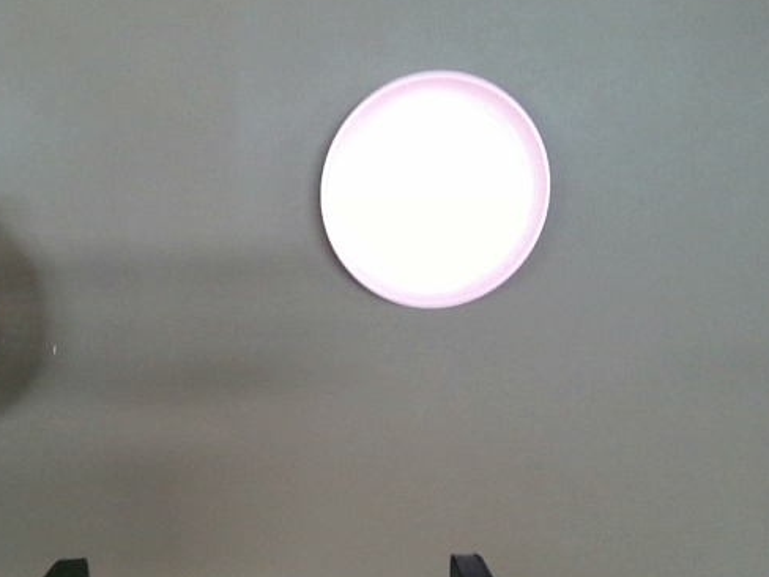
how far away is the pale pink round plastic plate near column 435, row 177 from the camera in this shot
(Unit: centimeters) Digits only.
53.6
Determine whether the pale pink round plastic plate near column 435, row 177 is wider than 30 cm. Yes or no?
No.
